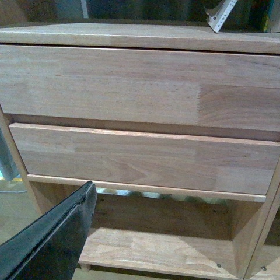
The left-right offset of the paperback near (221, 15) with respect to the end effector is 8.5 centimetres right.
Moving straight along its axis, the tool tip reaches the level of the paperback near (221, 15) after 37.8 centimetres.
